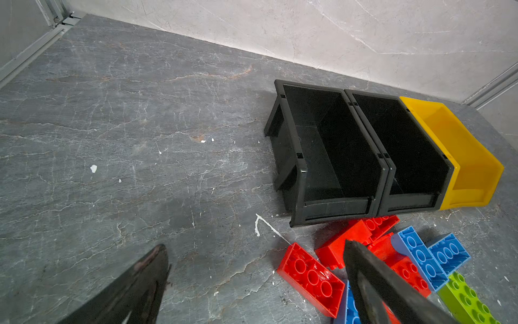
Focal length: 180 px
**Question:** If the gripper's fingertips can travel only 19 cm, is the lime green brick at (464, 305) within reach?
**Answer:** no

**Question:** To end up at the red lego at (301, 270), should the yellow bin at (468, 147) be nudged left or right?
**Answer:** left

**Question:** to bring the red lego at (301, 270) to the yellow bin at (468, 147), closer to camera or farther from camera?
**Answer:** farther

